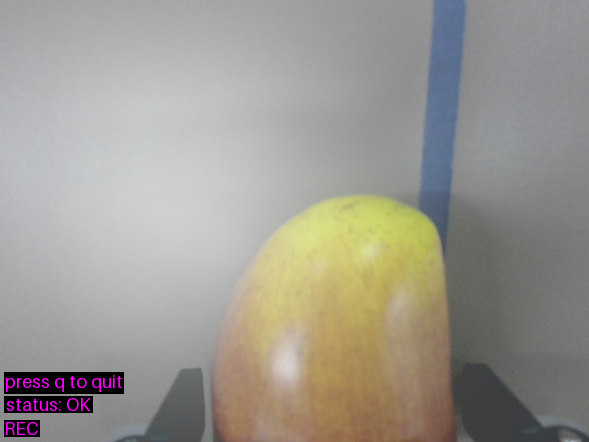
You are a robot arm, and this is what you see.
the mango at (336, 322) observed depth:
107 mm
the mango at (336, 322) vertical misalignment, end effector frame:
up: 38 mm
